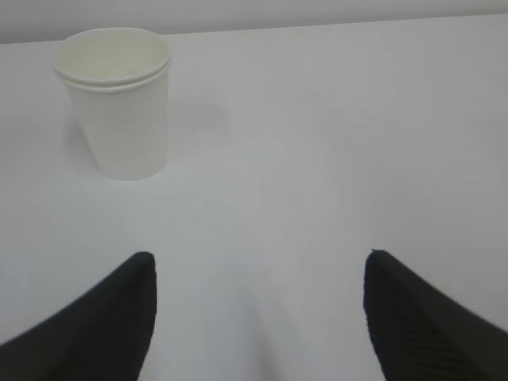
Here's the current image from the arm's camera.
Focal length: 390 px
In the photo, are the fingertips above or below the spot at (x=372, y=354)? Above
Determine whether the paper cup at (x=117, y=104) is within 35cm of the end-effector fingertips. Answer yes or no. Yes
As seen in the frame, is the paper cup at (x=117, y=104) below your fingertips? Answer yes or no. No
